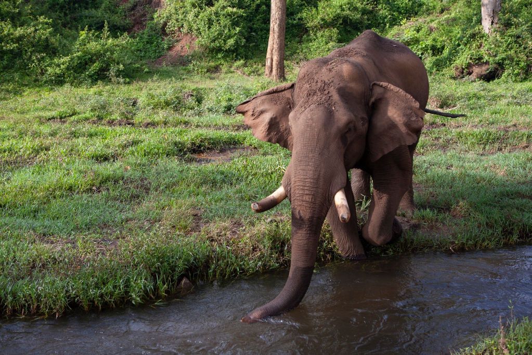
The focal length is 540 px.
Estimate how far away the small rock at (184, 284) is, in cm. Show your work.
Endpoints: (189, 280), (180, 291)
Actual size ≈ 14.4 cm
Size in the image = √((189 - 180)² + (291 - 280)²) = 14 px
Distance = focal length × actual size / size in the image = 540 × 14.4 / 14 = 555.4 cm
